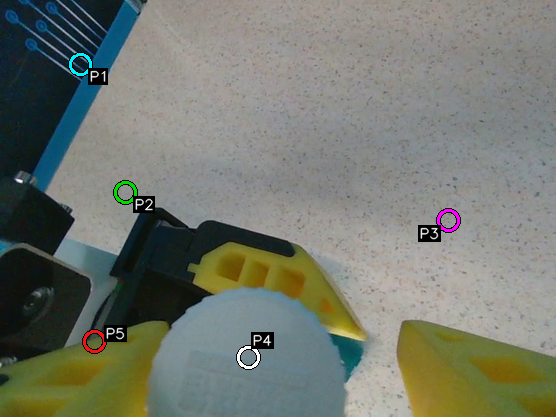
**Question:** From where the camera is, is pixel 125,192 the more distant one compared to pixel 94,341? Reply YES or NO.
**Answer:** YES

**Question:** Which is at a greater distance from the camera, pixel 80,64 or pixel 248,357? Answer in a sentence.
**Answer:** Of pixel 80,64 and pixel 248,357, the one with the larger depth is pixel 80,64.

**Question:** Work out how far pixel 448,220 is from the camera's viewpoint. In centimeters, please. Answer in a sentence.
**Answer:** The estimated depth of pixel 448,220 from the camera is 33.9 cm.

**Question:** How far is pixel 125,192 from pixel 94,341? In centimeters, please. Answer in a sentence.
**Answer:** Pixel 94,341 lies at a distance from pixel 125,192 of about 47.9 cm.

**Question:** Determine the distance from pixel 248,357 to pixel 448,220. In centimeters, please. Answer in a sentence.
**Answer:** distance from pixel 248,357 to pixel 448,220 is roughly 32.4 cm

